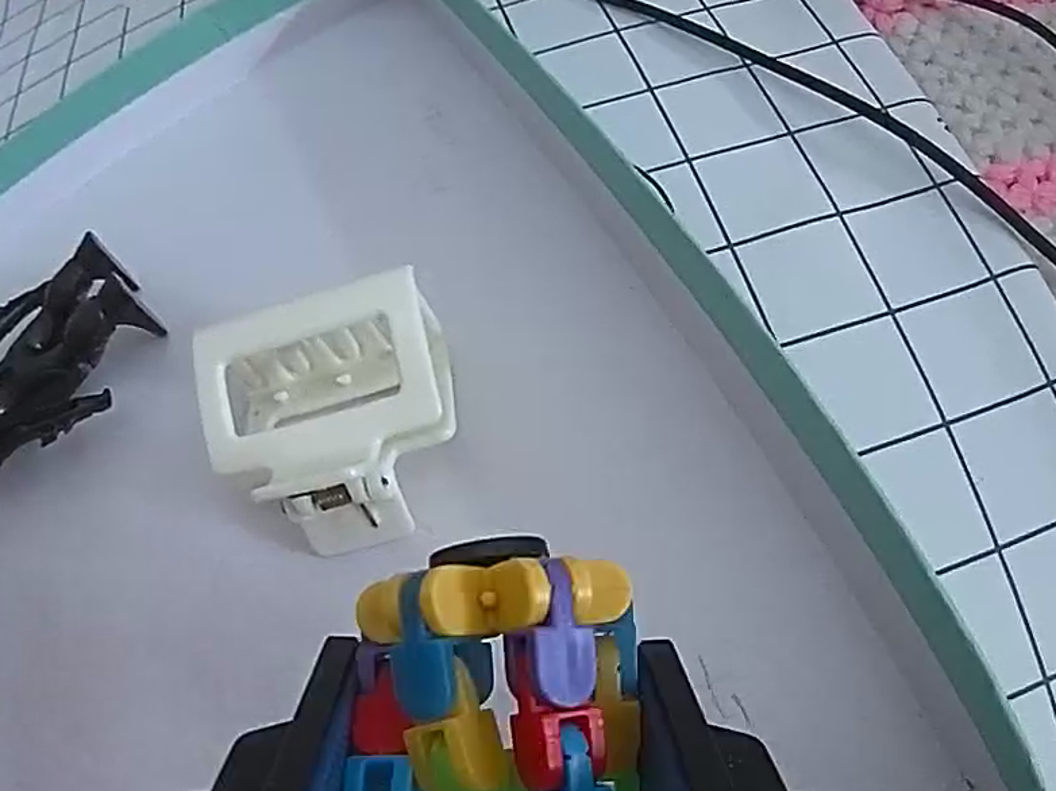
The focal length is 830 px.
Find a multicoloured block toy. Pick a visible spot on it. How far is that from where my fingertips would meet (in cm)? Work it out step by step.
Where the fingertips would meet: pixel (497, 674), depth ≈ 12.9 cm
Multicoloured block toy: pixel (424, 743), depth ≈ 9.7 cm
Forward = object depth − fingertip depth = 9.7 − 12.9 = -3.2 cm
Right of the fingertips ≈ -0.9 cm
Down from the fingertips ≈ 0.0 cm
Straight-line distance = √(forward² + right² + down²) = √((-3.2)² + (-0.9)² + 0.0²) = 3.3 cm
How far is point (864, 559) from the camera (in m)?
0.14
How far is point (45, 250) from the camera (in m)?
0.24
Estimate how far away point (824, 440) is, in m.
0.14
